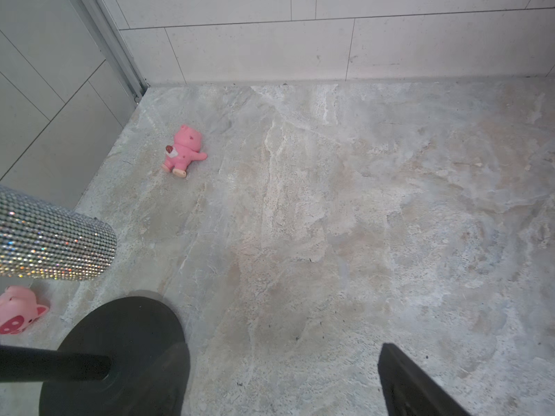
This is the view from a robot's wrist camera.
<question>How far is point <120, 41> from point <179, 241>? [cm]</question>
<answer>Around 33.0 cm</answer>
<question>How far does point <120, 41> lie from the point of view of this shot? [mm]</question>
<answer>Around 380 mm</answer>
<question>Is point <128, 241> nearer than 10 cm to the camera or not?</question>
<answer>No</answer>
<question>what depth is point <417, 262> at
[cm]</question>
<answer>Around 22.3 cm</answer>
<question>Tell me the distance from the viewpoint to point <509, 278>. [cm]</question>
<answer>Around 20.7 cm</answer>
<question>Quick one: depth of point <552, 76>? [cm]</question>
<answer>Around 35.0 cm</answer>
